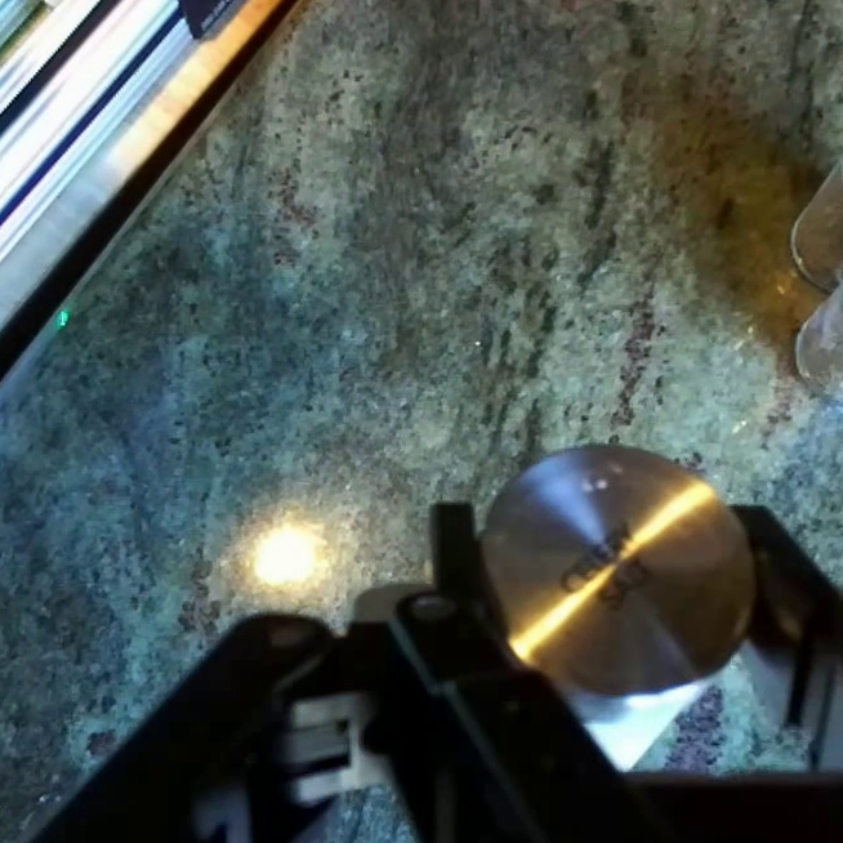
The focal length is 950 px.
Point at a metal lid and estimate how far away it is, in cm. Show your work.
Position in the image: (619, 562)
Edges: (584, 447), (660, 692)
Apparent size = √((660 − 584)² + (692 − 447)²) = 257 px
Physical size ≈ 4.1 cm
Distance = focal length × physical size / apparent size = 950 × 4.1 / 257 = 15.2 cm
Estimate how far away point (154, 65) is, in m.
0.450
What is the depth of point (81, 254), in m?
0.441
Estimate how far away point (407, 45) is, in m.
0.410
